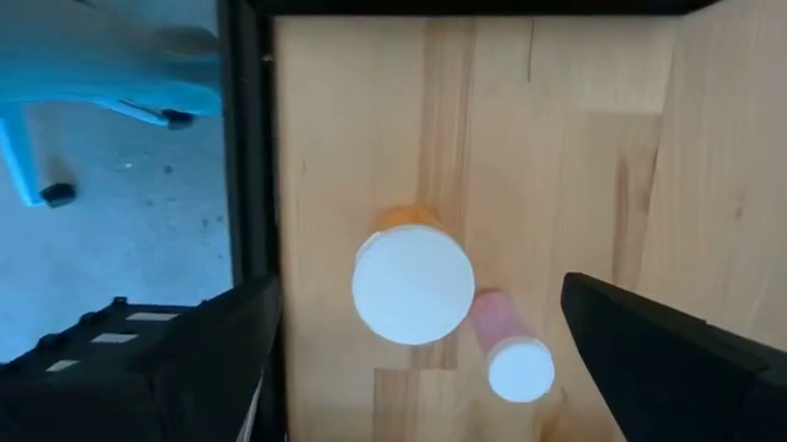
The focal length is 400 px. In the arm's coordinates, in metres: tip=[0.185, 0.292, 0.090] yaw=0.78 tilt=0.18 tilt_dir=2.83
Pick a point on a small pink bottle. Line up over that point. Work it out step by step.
Small pink bottle: pixel (517, 361)
Spot straight below the gripper: (432, 250)
Gap right in the image ≈ 0.034 m
Gap up in the image ≈ -0.046 m
Image right, in the arm's axes = (cos(yaw), sin(yaw)) = (cos(0.78), sin(0.78)) = (0.711, 0.703)
Image up, in the arm's axes = (-sin(yaw), cos(yaw)) = (-0.703, 0.711)
Move = gap right × image right + gap up × image up = 0.034 × (0.711, 0.703) + (-0.046) × (-0.703, 0.711) = (0.057, -0.009) m
Target = tip + move = (0.185, 0.292) + (0.057, -0.009) = (0.242, 0.283) m
Length of the move = √(0.057² + (-0.009)²) = 0.058 m
Lined up to begin with (within 0.02 m)? 0.058 ≥ 0.02, so no
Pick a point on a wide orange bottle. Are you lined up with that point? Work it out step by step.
Wide orange bottle: pixel (415, 285)
Spot straight below the gripper: (432, 250)
Gap right in the image ≈ -0.006 m
Gap up in the image ≈ -0.013 m
Image right, in the arm's axes = (cos(yaw), sin(yaw)) = (cos(0.78), sin(0.78)) = (0.711, 0.703)
Image up, in the arm's axes = (-sin(yaw), cos(yaw)) = (-0.703, 0.711)
Move = gap right × image right + gap up × image up = -0.006 × (0.711, 0.703) + (-0.013) × (-0.703, 0.711) = (0.005, -0.013) m
Target = tip + move = (0.185, 0.292) + (0.005, -0.013) = (0.190, 0.279) m
Length of the move = √(0.005² + (-0.013)²) = 0.014 m
Lined up (within 0.02 m)? 0.014 < 0.02, so yes
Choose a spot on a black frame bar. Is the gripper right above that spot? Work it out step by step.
Black frame bar: pixel (251, 160)
Spot straight below the gripper: (432, 250)
Gap right in the image ≈ -0.093 m
Gap up in the image ≈ 0.028 m
Image right, in the arm's axes = (cos(yaw), sin(yaw)) = (cos(0.78), sin(0.78)) = (0.711, 0.703)
Image up, in the arm's axes = (-sin(yaw), cos(yaw)) = (-0.703, 0.711)
Move = gap right × image right + gap up × image up = -0.093 × (0.711, 0.703) + 0.028 × (-0.703, 0.711) = (-0.086, -0.045) m
Target = tip + move = (0.185, 0.292) + (-0.086, -0.045) = (0.099, 0.247) m
Length of the move = √((-0.086)² + (-0.045)²) = 0.097 m
Lined up (within 0.02 m)? 0.097 ≥ 0.02, so no
